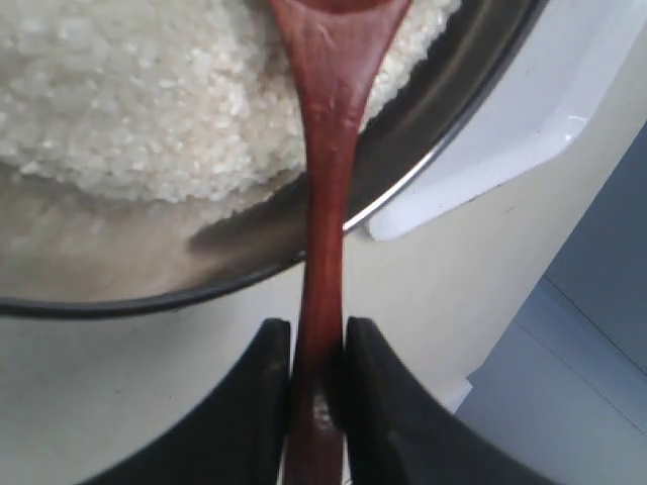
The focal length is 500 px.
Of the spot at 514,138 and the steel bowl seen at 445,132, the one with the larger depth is the spot at 514,138.
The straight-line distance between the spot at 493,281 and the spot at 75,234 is 451 millimeters.
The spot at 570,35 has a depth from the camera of 260 millimeters.
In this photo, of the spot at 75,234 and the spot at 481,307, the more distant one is the spot at 481,307.
